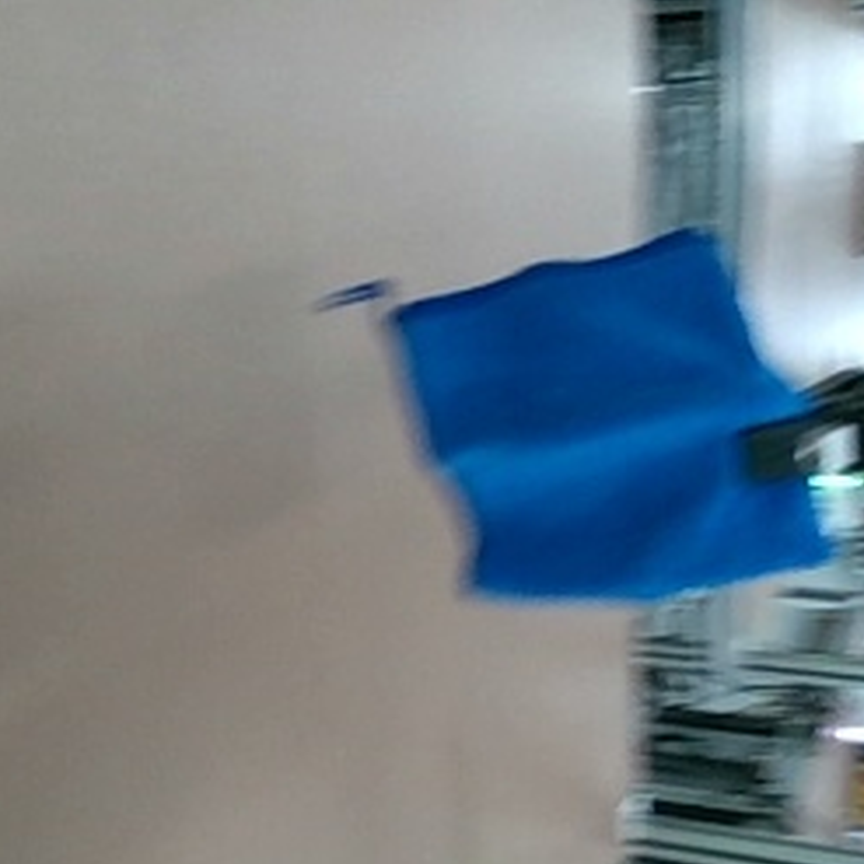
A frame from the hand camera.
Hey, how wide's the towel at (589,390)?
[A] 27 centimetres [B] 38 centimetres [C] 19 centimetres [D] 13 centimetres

[D] 13 centimetres

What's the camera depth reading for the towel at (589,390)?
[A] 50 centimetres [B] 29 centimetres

[A] 50 centimetres

